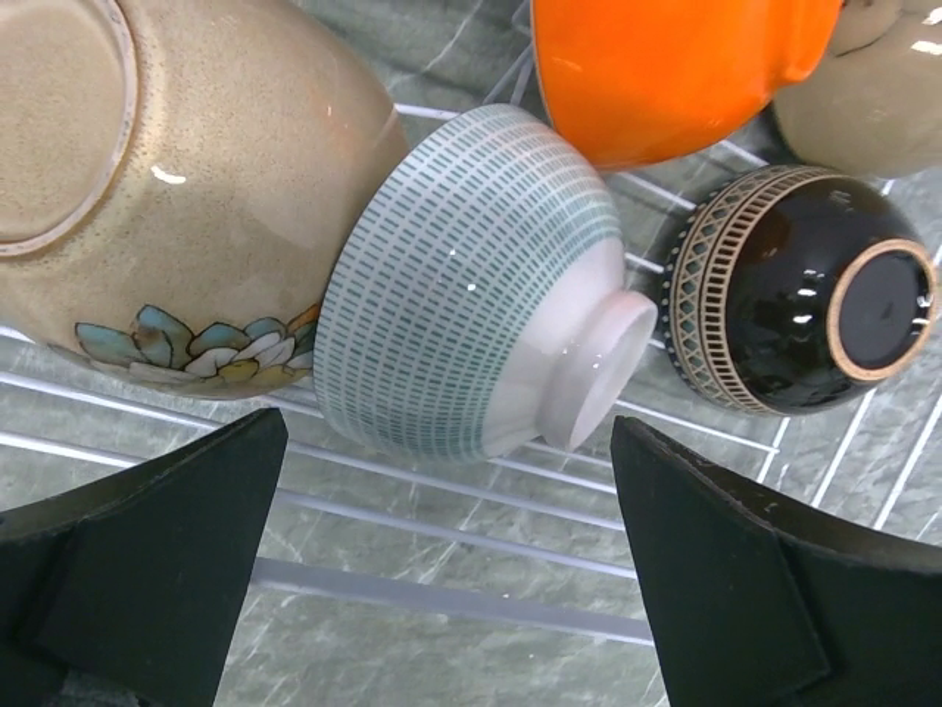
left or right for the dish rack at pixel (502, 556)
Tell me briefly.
Confirmed: right.
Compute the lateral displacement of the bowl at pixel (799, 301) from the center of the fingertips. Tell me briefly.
Close to 126 mm right.
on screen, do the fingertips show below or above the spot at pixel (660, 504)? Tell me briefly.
In the 2D image, the fingertips are above the spot at pixel (660, 504).
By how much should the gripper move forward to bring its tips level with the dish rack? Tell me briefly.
Approximately 28 mm.
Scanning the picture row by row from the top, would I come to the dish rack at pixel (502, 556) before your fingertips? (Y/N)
N.
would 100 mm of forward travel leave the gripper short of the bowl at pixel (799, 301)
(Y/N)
N
